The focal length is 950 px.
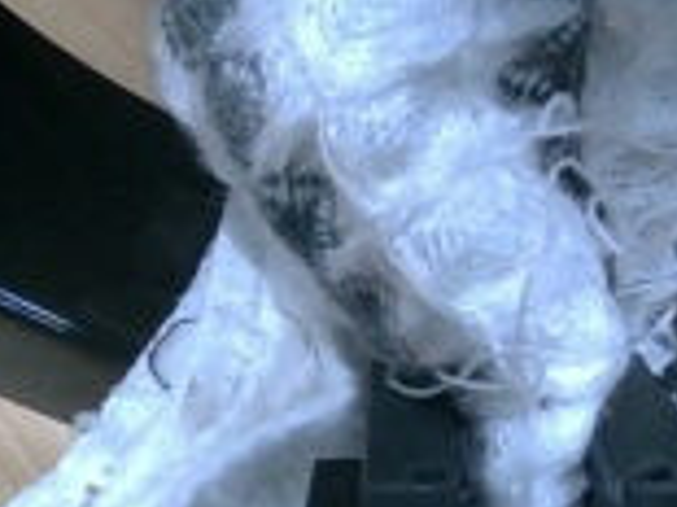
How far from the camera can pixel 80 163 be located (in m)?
0.103

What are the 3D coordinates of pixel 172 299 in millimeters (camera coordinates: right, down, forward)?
(-16, 5, 97)

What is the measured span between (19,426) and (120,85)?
45 millimetres

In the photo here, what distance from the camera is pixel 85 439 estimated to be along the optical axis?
0.089m

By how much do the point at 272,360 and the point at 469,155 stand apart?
2.7cm

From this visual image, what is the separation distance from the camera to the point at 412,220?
0.261 feet

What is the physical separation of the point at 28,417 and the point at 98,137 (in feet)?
0.104

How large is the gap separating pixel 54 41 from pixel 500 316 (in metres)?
0.077

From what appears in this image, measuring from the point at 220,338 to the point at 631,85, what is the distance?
4.5cm

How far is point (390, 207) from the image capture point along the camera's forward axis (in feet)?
0.262

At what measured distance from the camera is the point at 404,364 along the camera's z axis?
0.084 meters

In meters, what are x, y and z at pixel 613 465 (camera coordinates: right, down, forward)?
(0.022, 0.017, 0.074)

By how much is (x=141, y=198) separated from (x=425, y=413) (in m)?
0.040

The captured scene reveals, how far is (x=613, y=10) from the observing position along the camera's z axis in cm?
8.5

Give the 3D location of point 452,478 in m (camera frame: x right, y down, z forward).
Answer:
(0.009, 0.018, 0.073)

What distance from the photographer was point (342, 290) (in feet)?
0.275

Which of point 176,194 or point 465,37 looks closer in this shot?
point 465,37

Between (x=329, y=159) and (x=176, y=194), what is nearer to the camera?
(x=329, y=159)

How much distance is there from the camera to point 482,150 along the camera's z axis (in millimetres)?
81

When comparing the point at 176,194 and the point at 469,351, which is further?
the point at 176,194

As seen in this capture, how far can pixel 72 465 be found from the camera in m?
0.088
